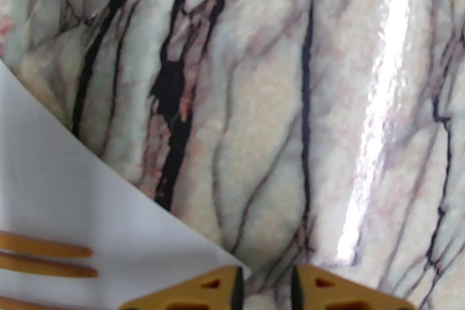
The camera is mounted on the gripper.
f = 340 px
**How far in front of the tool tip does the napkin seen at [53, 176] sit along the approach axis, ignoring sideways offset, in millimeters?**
20 mm

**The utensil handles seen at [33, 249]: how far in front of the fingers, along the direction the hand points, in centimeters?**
0.6 cm

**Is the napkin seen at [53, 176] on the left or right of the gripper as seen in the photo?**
left

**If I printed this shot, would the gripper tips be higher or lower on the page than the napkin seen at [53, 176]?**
lower

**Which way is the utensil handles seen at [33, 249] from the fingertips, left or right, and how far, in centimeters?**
left: 8.9 cm

